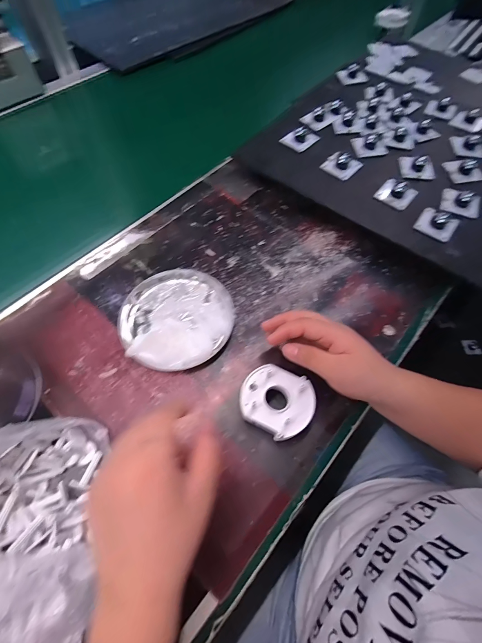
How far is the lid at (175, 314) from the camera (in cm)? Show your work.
Edges: (117, 320), (234, 320)
True size: about 13.6 cm
Apparent size = 234 - 117 = 117 px
Focal length: about 300 px
Depth = focal length * true size / apparent size = 300 * 13.6 / 117 = 34.9 cm
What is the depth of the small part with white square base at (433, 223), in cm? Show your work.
Edges: (419, 215), (454, 233)
True size: about 5.0 cm
Apparent size = sqrt((454 - 419)^2 + (233 - 215)^2) = 39 px
Depth = focal length * true size / apparent size = 300 * 5.0 / 39 = 38.5 cm
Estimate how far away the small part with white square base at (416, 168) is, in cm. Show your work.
Edges: (399, 168), (433, 168)
True size: about 5.0 cm
Apparent size = 433 - 399 = 34 px
Depth = focal length * true size / apparent size = 300 * 5.0 / 34 = 44.1 cm
